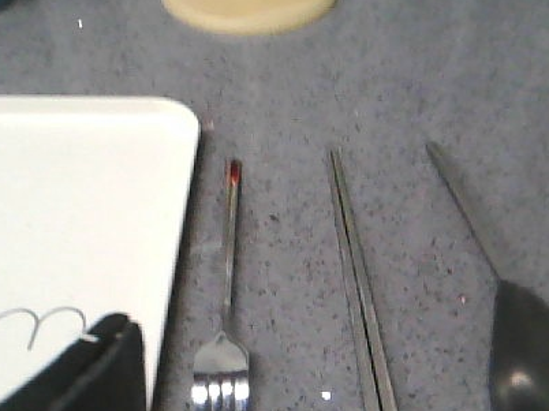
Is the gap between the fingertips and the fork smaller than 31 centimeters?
Yes
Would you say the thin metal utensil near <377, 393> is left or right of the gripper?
right
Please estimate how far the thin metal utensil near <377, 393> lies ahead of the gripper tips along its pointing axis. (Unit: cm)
14.8
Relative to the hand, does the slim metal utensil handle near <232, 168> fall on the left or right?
left
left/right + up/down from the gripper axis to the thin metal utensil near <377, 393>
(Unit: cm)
right by 2.6 and down by 12.6
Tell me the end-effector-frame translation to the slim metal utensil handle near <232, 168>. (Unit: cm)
left by 5.1, down by 6.9 and forward by 28.2
